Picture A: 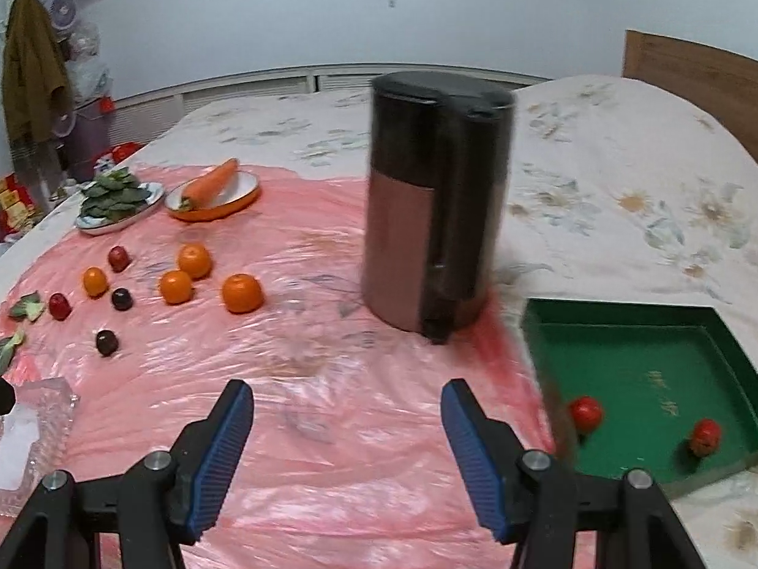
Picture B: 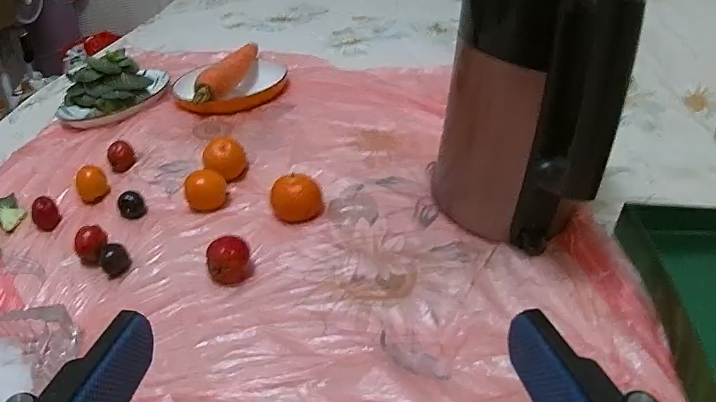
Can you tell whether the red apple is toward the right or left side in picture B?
Left

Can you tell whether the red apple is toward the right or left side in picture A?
Right

